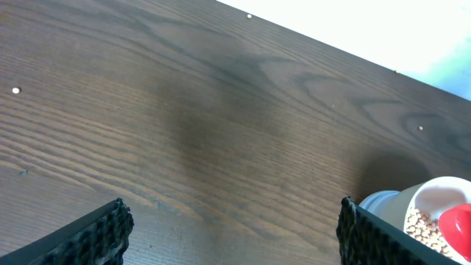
Prompt: Straight-line distance, gripper fingertips to the round red plastic scoop at 455,218?
A: 31.1 cm
B: 50.8 cm
Response: A: 31.1 cm

